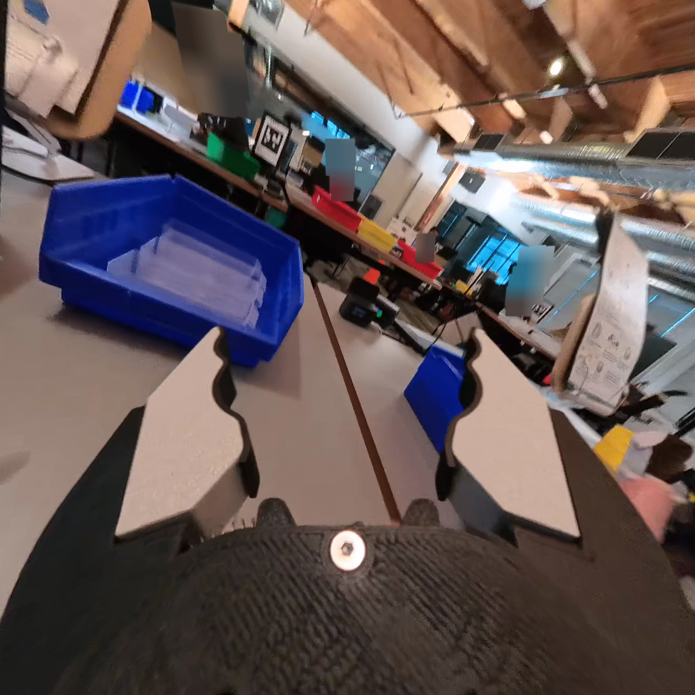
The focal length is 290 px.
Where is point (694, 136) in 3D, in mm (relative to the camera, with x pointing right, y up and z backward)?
(2914, 1775, -2451)

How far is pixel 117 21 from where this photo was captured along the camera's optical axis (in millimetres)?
384

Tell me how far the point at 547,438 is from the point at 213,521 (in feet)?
0.271

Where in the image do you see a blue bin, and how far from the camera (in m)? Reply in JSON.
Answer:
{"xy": [436, 391], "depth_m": 0.449}

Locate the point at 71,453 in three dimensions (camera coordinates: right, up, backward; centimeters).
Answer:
(-17.3, -6.6, -18.3)

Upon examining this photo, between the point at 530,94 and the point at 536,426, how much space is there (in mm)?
4766

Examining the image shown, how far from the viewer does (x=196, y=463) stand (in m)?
0.068

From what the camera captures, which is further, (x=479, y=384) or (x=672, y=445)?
(x=672, y=445)

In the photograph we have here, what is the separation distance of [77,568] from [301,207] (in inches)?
72.41

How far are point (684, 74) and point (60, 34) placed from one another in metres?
4.797

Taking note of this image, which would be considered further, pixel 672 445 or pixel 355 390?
pixel 672 445

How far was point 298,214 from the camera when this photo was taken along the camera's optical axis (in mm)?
1814

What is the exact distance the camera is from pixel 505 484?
64mm

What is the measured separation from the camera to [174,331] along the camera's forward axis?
0.940ft

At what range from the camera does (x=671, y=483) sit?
1.731 feet

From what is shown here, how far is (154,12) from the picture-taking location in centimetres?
117.0

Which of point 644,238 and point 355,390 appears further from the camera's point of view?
point 644,238

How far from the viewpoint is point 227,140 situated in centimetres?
193.1
